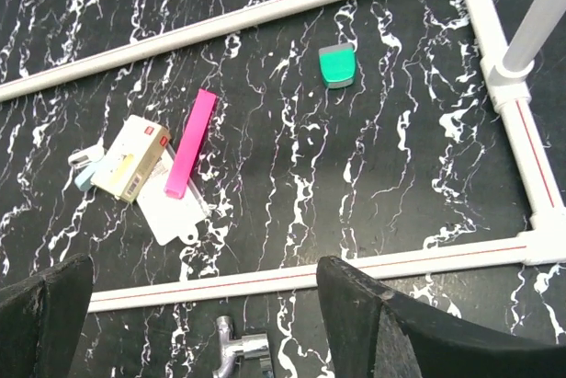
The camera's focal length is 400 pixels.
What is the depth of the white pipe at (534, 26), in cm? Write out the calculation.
Real size ≈ 2.6 cm
Edge pixels: (524, 19), (548, 35)
Size in the image = √((548 - 524)² + (35 - 19)²) = 29 px
Depth = focal length · real size / size in the image = 400 · 2.6 / 29 = 35.9 cm
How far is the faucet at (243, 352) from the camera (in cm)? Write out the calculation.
Real size ≈ 5.5 cm
Edge pixels: (219, 351), (269, 355)
Size in the image = √((269 - 219)² + (355 - 351)²) = 50 px
Depth = focal length · real size / size in the image = 400 · 5.5 / 50 = 44.0 cm
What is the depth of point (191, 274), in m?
0.511
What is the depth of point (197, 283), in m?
0.483
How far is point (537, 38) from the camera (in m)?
0.359
